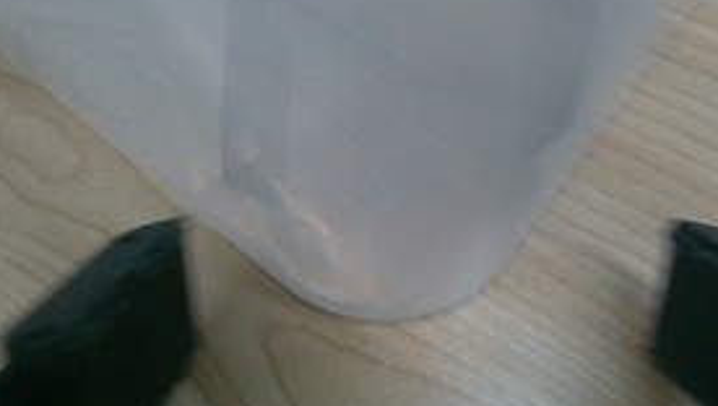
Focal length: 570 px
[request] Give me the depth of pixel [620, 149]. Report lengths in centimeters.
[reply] Looks like 11.5cm.
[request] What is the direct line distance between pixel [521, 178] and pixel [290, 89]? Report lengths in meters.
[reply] Straight line: 0.053m.
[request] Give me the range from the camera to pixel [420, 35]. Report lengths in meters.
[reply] Somewhere near 0.131m.
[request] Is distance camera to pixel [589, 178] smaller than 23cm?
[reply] Yes
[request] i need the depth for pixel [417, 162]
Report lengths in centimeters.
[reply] Pixel [417, 162] sits about 11.5cm away.
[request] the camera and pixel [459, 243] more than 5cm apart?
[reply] Yes
